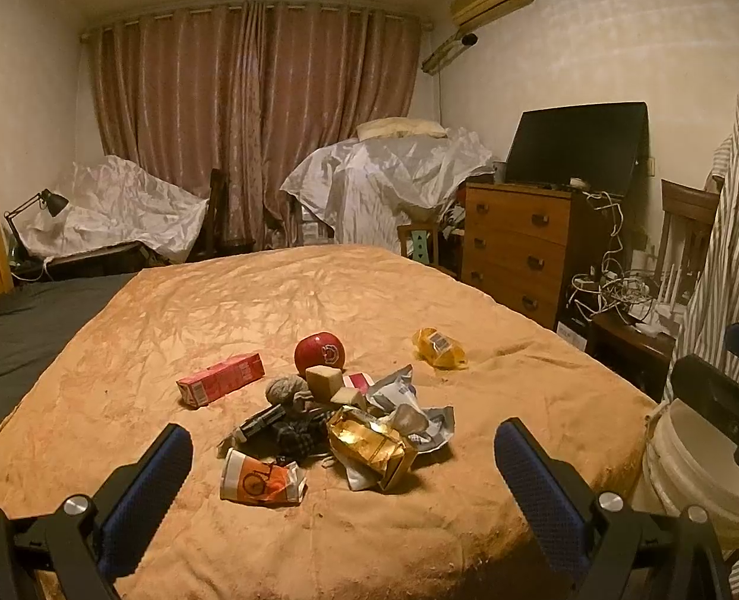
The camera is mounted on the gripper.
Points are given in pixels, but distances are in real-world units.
From pixel [341, 109] to pixel [173, 164] it is 4.3ft.
Pixel [73, 150] and pixel [383, 60] are 8.2ft apart.
The estimated distance from pixel [479, 53] to pixel [235, 160] is 6.3ft.
Pixel [341, 109] appears at a camera distance of 8.3ft.
